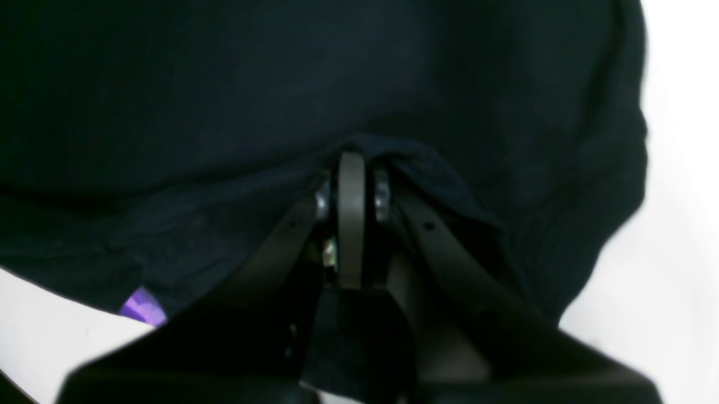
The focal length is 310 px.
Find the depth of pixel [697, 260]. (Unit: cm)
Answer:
14.4 centimeters.
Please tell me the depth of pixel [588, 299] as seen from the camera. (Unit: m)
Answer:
Roughly 0.155 meters from the viewpoint.
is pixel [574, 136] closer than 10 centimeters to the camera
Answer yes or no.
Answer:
no
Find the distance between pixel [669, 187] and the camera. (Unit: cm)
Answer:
Close to 14.4 centimeters.
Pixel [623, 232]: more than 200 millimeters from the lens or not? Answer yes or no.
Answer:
no
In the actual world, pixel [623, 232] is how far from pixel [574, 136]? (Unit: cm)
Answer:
Looks like 6.0 centimeters.
